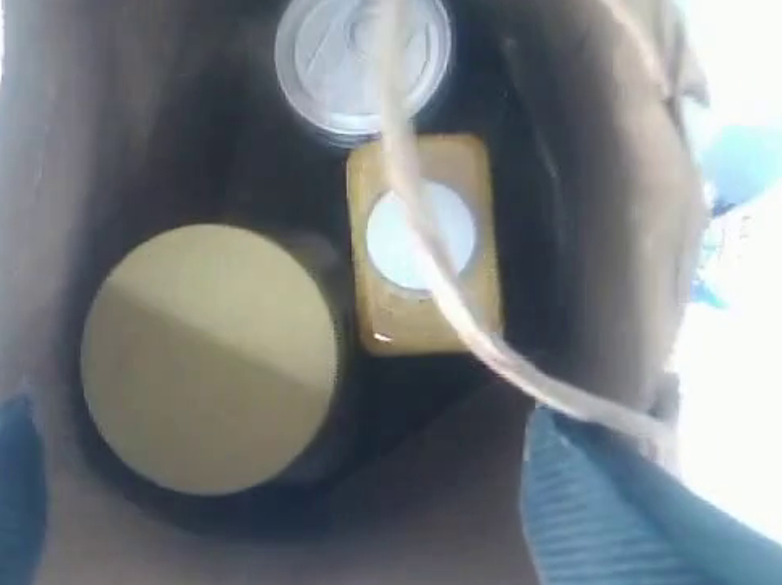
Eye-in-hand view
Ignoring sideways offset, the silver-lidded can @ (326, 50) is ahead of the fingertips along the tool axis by 214 mm.
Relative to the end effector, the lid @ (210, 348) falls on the left.
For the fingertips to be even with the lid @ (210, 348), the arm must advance 139 mm.
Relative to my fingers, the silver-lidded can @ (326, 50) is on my right.
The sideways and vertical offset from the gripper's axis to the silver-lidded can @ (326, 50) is 18 mm right and 34 mm up.
